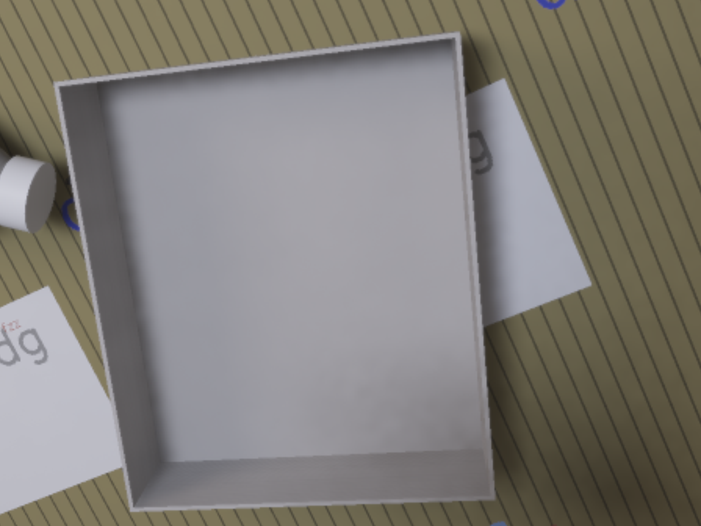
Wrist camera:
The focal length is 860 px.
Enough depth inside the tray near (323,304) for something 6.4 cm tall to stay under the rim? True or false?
false
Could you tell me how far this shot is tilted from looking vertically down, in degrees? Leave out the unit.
16
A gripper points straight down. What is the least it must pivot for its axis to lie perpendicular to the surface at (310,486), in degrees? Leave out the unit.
90
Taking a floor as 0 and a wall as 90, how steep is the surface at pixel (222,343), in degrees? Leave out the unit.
0
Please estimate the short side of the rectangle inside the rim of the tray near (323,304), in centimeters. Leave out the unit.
15.0
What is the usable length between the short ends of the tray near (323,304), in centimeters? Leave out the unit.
18.0
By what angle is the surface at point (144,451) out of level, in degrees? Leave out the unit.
90
